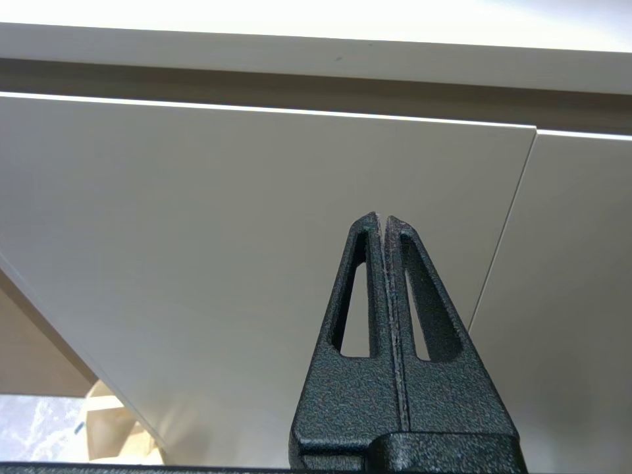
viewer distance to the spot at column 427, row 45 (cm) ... 24.8
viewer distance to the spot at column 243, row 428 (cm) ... 76.5
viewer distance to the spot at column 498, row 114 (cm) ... 27.0
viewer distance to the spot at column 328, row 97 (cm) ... 28.8
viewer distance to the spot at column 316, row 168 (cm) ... 32.7
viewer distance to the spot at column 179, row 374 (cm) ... 65.3
